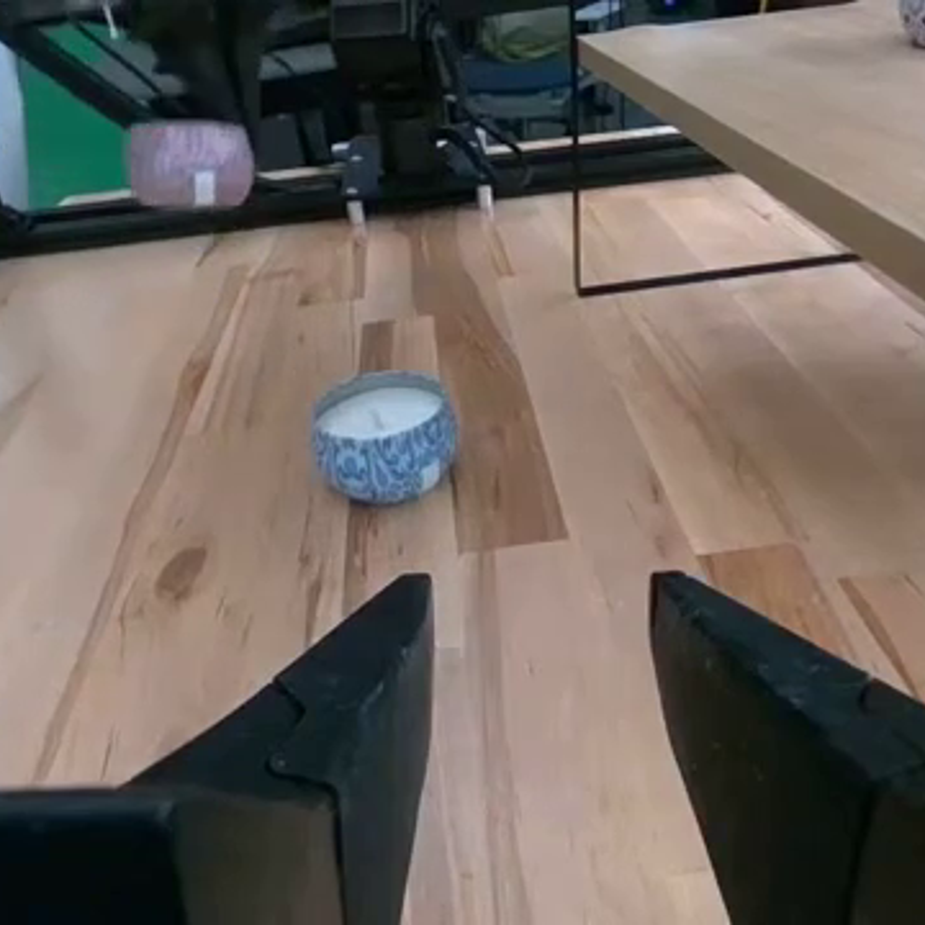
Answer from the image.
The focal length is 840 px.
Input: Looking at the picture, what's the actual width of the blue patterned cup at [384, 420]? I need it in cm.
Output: 5.9 cm.
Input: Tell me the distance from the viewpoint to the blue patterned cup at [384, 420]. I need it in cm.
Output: 35.8 cm.
